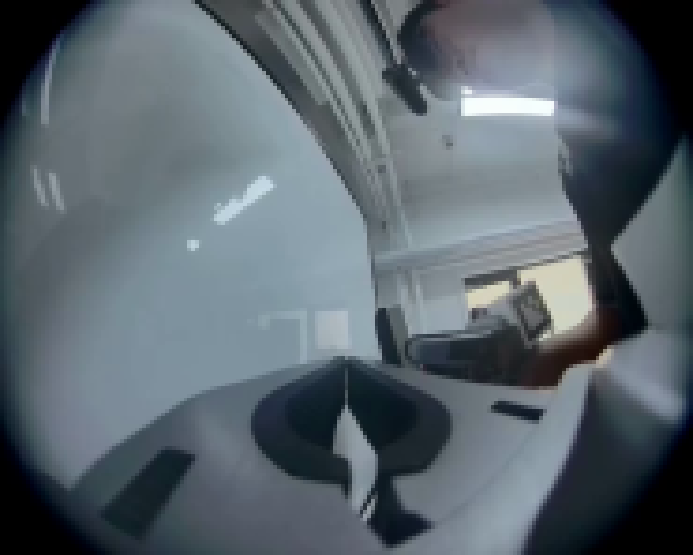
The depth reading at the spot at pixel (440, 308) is 199 cm.
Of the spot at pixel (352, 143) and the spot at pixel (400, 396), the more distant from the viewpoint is the spot at pixel (352, 143).
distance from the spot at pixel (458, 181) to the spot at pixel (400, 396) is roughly 328 cm
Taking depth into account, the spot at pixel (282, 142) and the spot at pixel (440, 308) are 232 cm apart.
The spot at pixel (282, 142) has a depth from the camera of 20 cm.
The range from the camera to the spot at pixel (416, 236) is 218 cm.
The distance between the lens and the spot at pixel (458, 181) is 221 cm.
